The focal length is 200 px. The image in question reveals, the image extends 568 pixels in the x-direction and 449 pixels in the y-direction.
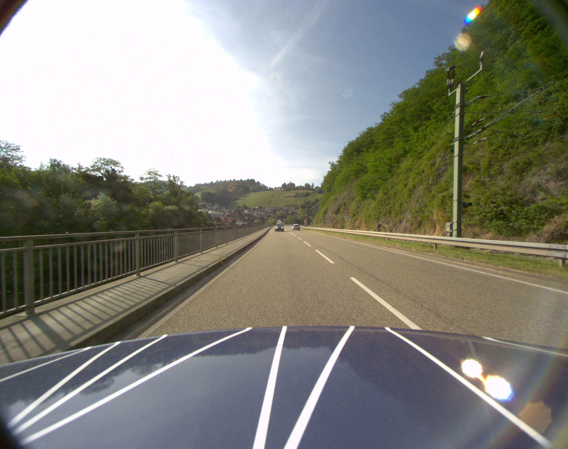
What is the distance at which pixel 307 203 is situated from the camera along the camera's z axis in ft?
190

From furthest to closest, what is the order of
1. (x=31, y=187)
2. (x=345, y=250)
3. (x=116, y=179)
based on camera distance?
(x=116, y=179), (x=31, y=187), (x=345, y=250)

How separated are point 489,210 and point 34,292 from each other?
878 inches

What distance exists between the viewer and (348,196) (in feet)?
156

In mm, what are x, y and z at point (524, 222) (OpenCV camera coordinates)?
(15661, -247, 13070)

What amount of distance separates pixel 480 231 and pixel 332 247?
12765 millimetres

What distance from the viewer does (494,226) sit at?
1467cm

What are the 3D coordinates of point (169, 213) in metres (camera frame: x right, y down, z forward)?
(-29.94, -3.46, 51.77)

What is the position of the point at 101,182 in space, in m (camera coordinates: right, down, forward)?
(-35.84, -8.71, 38.91)

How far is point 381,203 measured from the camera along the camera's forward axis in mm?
31327

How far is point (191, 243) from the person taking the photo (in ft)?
27.8

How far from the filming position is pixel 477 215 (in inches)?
636

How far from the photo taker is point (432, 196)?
21193 mm

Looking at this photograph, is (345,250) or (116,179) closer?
(345,250)

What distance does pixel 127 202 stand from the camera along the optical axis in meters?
43.3

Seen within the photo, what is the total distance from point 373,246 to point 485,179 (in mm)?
12410

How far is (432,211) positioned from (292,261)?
61.7 ft

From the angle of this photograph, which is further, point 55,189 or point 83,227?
point 83,227

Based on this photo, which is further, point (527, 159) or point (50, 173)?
point (50, 173)

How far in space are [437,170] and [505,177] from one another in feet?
23.0

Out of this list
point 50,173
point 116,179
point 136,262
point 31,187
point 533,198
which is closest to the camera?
point 136,262

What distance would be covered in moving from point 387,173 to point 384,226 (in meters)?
9.17

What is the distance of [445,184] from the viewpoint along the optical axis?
65.4 ft
